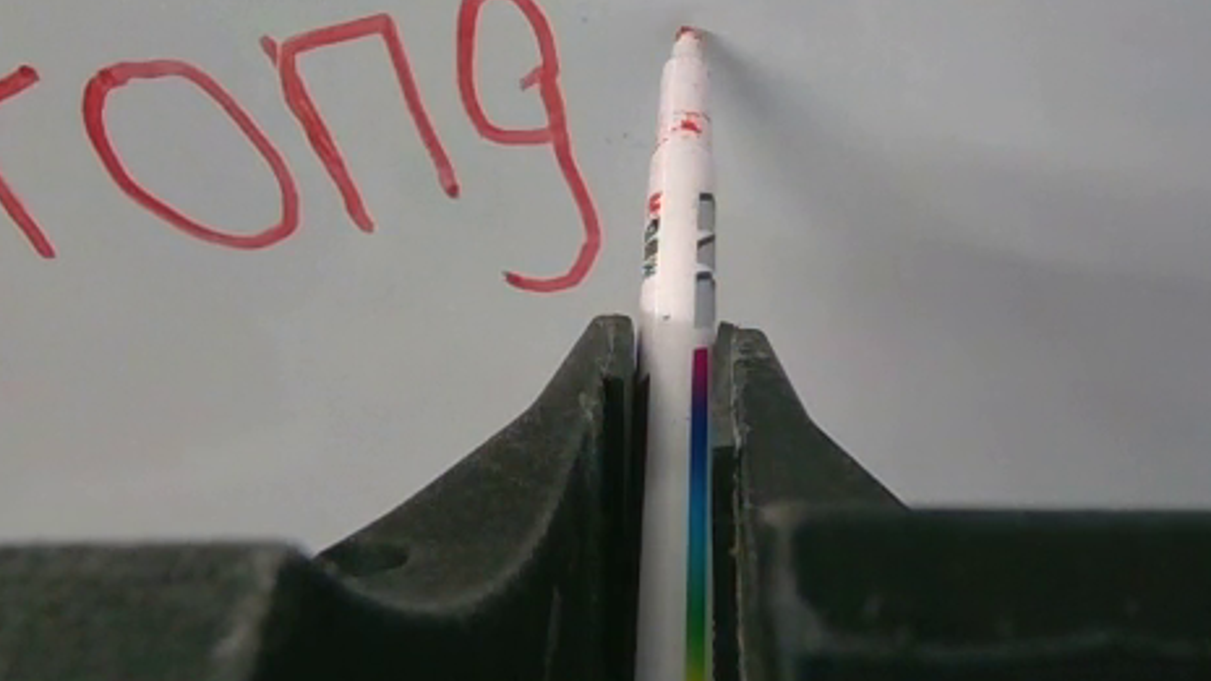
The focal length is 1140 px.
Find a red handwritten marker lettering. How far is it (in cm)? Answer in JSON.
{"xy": [123, 71], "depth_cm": 18.8}
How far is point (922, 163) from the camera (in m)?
0.215
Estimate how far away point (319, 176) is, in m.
0.204
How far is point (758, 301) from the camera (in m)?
0.232
